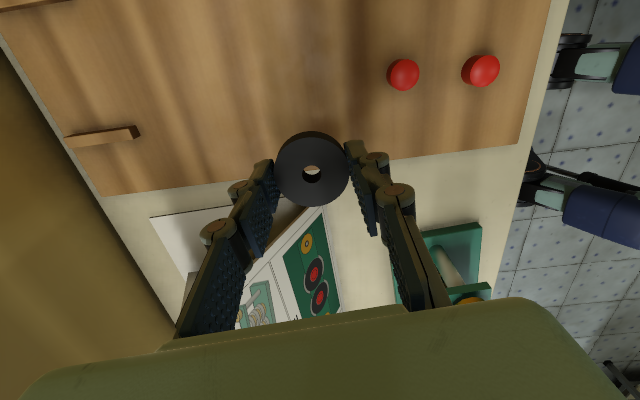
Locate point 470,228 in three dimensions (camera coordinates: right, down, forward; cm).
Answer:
(16.1, 3.1, 28.9)

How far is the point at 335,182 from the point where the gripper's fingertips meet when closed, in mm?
19

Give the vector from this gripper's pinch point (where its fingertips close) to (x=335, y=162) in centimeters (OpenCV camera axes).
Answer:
(1.5, -1.1, 0.4)

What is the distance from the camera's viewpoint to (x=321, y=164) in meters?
0.174

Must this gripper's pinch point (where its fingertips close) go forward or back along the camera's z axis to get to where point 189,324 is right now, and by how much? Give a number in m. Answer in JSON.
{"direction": "back", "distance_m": 0.093}

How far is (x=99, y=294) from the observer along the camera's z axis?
0.923 ft

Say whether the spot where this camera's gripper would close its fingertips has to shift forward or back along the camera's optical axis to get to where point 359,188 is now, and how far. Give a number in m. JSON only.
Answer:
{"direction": "back", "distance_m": 0.042}

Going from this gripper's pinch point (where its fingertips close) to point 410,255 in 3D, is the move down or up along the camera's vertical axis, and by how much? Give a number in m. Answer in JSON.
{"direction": "down", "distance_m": 0.029}

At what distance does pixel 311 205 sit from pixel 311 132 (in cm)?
5.0

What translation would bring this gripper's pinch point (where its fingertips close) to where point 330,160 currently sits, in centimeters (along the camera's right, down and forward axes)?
(1.2, -1.2, 0.3)

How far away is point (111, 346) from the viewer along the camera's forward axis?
0.288m

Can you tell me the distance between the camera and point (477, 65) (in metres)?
0.202

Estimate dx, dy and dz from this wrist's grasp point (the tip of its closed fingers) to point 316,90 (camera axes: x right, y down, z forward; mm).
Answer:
(3, -78, 55)

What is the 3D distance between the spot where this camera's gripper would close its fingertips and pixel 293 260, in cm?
10.1

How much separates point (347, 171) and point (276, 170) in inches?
1.83

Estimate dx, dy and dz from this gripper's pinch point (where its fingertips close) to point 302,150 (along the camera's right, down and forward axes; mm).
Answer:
(-6, -18, 0)

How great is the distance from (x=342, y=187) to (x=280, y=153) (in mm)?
47

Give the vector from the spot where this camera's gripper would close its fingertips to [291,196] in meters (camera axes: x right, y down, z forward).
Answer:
(-0.014, 0.010, 0.016)

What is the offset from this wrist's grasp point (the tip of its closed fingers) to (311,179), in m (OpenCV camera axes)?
(0.000, -0.001, 0.016)

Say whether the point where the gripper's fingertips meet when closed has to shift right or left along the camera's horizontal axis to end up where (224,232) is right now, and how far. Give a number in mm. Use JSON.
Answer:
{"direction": "left", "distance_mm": 35}
